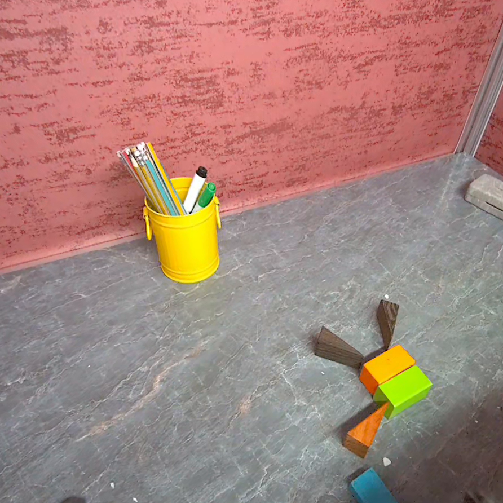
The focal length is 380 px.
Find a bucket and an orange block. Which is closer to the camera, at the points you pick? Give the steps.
Bucket: pixel (186, 235), depth ≈ 52.6 cm
Orange block: pixel (393, 360), depth ≈ 46.8 cm
Depths: 46.8 < 52.6
Closer: orange block
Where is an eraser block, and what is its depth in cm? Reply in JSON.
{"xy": [499, 198], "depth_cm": 71.4}
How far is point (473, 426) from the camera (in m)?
0.448
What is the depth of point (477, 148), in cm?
91.2
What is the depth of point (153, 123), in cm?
56.7
